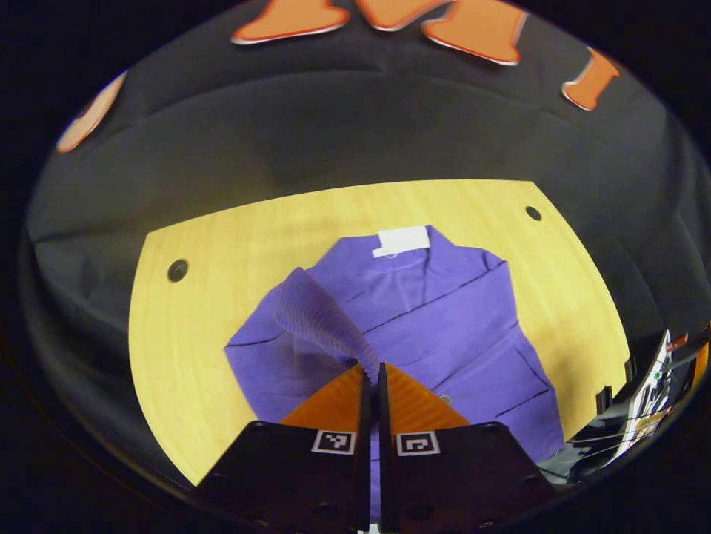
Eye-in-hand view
Given the white rectangular label at pixel (403, 240) and the ribbed purple fabric garment at pixel (435, 319), return the one farther from the camera. Reply in plain English.

The white rectangular label is the more distant one.

Are the camera and the pale wooden table at pixel (198, 297) separated by more than 900mm?

no

Tell me the distance from the viewpoint to the spot at (263, 109). (Unit: millimeters) Reply in plain English.

Depth: 240mm.

Depth estimate for the spot at (518, 239), please. (Unit: millimeters) Reply in plain English.

Depth: 468mm.

Let me know the depth of the spot at (473, 263). (Unit: millimeters) Reply in plain English.

It's roughly 415mm from the lens.

What depth does the camera see the spot at (418, 400) at? (Unit: millimeters) Reply in plain English.

About 92mm from the camera.

From where this photo was taken, how far away is the spot at (396, 123)? (Unit: millimeters) Reply in plain English.

Roughly 331mm.

